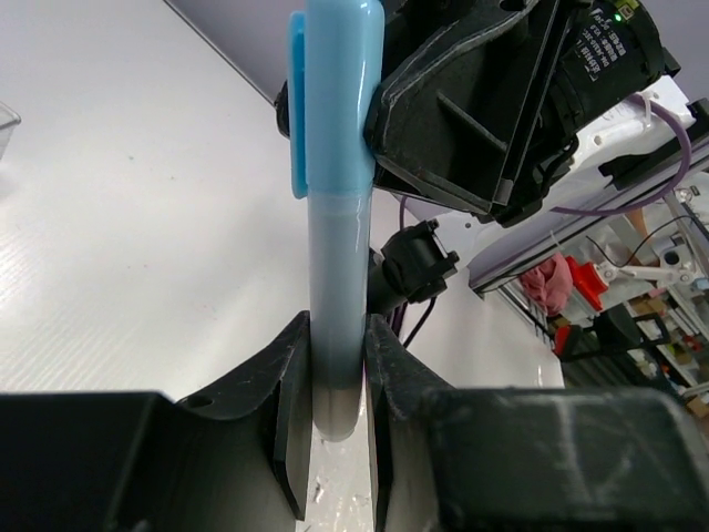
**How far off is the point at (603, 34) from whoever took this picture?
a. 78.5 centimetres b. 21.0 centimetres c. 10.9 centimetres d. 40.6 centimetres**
b.

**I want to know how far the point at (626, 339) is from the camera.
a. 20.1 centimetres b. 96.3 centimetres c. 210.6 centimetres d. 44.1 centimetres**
c.

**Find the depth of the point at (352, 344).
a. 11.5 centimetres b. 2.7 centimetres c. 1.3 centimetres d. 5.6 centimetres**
a.

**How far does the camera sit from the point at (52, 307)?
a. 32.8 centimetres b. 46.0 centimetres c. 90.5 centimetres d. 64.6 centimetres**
a.

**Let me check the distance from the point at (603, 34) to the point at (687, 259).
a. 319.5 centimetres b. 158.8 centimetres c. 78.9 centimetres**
c.

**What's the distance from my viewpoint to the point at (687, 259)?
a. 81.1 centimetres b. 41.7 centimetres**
a.

